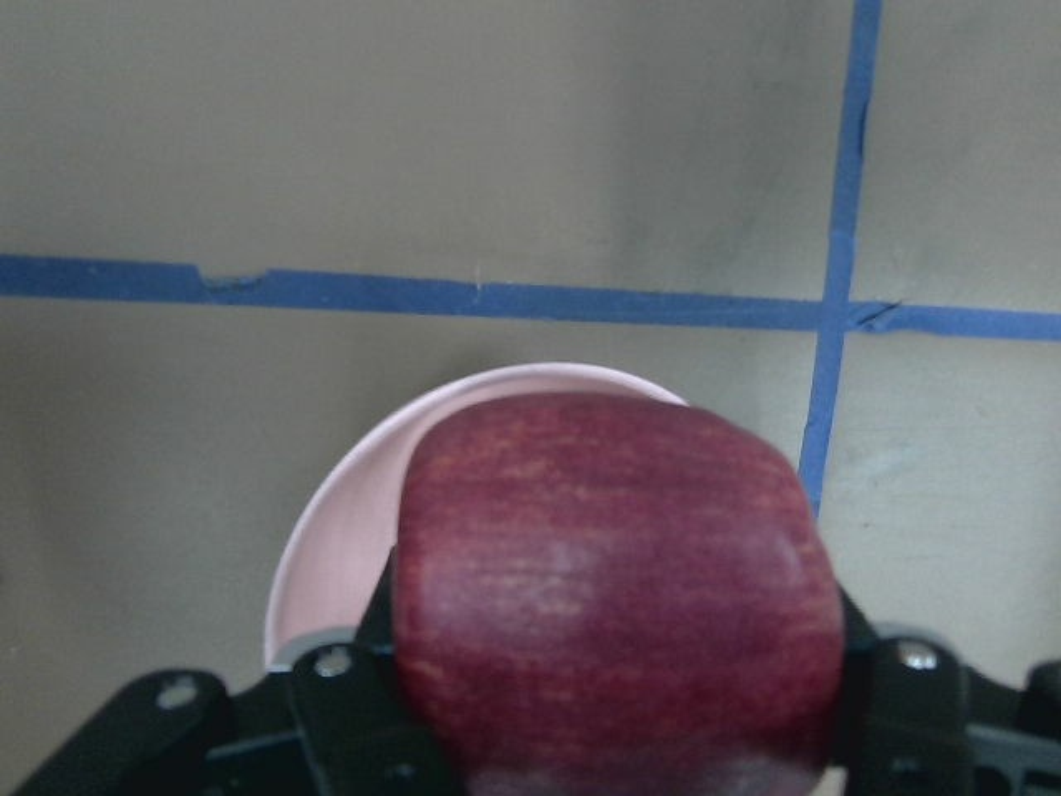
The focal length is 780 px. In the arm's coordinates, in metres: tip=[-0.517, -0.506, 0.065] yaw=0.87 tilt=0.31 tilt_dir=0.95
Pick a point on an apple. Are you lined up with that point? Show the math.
Apple: pixel (620, 617)
Going straight down, the gripper lands at: (599, 583)
Gap right in the image ≈ -0.014 m (measured parallel to the ground, though from here the point appears right of the landing spot)
Gap up in the image ≈ 0.017 m (measured parallel to the ground, though from here the point appears below the landing spot)
Image right, in the arm's axes = (cos(yaw), sin(yaw)) = (cos(0.87), sin(0.87)) = (0.645, 0.764)
Image up, in the arm's axes = (-sin(yaw), cos(yaw)) = (-0.764, 0.645)
Move = gap right × image right + gap up × image up = -0.014 × (0.645, 0.764) + 0.017 × (-0.764, 0.645) = (-0.022, 0.000) m
New position = tip + move = (-0.517, -0.506) + (-0.022, 0.000) = (-0.539, -0.506) m
Length of the move = √((-0.022)² + 0.000²) = 0.022 m
Lined up (within 0.02 m)? 0.022 ≥ 0.02, so no
